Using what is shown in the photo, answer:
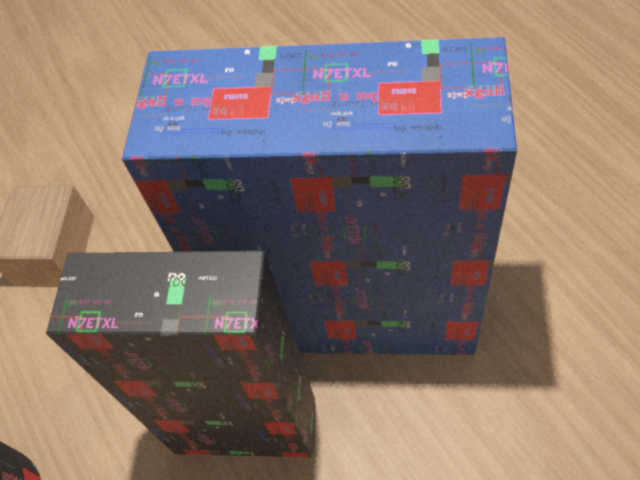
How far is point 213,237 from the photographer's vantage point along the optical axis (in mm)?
334

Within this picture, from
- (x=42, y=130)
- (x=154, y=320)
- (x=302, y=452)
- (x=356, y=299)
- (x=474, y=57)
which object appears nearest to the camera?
(x=154, y=320)

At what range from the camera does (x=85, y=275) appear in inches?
11.27

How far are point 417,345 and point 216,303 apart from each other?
0.624 feet

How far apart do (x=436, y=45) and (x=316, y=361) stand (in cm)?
22.4

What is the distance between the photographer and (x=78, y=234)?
50.0 cm

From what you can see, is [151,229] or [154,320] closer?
[154,320]

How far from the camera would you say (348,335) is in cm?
42.4

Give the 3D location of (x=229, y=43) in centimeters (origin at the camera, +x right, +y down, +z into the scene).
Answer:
(-7.7, -16.7, 60.6)

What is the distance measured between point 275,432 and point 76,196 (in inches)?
9.12

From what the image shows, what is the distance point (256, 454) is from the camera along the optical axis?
1.369ft

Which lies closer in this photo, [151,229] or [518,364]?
[518,364]

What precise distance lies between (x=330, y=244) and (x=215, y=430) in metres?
0.12

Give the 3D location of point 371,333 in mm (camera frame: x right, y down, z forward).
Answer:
(30, 55, 419)

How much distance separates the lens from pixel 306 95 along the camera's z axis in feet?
0.96

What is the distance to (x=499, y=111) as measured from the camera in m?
0.28

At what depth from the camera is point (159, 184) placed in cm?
29.9

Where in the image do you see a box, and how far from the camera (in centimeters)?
(339, 179), 28.9 centimeters
